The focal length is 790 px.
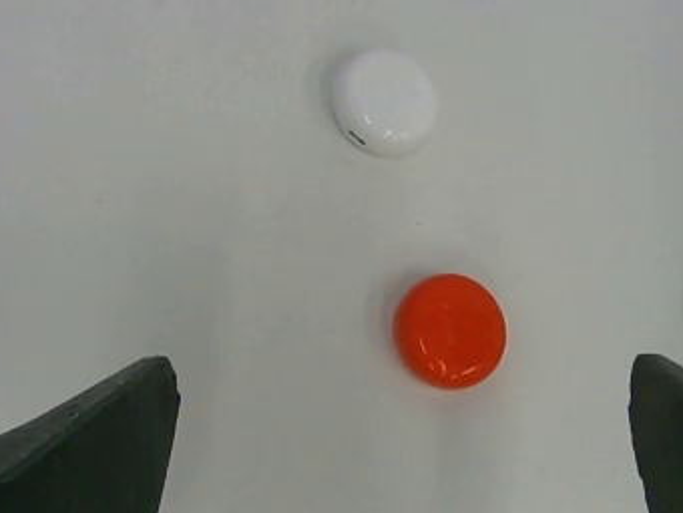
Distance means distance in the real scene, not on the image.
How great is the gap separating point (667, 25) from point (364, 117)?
0.702 feet

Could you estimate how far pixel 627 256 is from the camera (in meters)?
0.382

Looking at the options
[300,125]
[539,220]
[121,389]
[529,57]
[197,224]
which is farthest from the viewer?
[529,57]

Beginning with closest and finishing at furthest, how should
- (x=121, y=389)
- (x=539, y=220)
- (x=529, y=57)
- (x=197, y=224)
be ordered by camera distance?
(x=121, y=389) < (x=197, y=224) < (x=539, y=220) < (x=529, y=57)

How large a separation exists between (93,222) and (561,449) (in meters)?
0.219

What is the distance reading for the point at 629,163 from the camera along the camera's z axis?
0.398 meters

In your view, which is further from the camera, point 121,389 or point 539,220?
point 539,220

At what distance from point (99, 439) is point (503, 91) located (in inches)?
12.31

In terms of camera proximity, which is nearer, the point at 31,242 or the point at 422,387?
the point at 31,242

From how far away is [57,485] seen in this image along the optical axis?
0.335 ft

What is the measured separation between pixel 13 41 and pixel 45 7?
20 millimetres

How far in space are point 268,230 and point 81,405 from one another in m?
0.211

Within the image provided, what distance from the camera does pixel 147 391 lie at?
0.448 feet

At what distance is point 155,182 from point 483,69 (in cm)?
17.0

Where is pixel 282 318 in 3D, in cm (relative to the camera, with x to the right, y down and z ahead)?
(-2.3, 2.5, 32.0)

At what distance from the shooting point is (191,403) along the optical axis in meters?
0.300

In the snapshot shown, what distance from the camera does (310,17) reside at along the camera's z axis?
36.3 centimetres

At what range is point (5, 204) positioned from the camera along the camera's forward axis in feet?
0.984

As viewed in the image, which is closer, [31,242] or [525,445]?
[31,242]

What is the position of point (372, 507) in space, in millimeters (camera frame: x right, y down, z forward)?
(13, 100, 309)

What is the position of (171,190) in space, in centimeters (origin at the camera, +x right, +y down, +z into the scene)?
(-6.7, -2.6, 32.1)

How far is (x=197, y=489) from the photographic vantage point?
29.2 cm

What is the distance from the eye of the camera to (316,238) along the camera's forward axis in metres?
0.334
